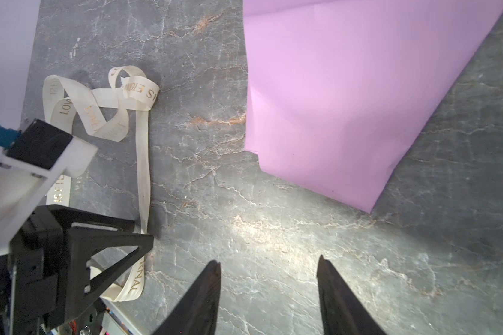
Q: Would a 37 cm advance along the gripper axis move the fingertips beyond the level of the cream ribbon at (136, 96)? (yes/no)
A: yes
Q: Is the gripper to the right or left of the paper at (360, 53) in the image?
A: left
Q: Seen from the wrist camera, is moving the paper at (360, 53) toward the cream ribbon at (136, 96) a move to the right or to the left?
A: left
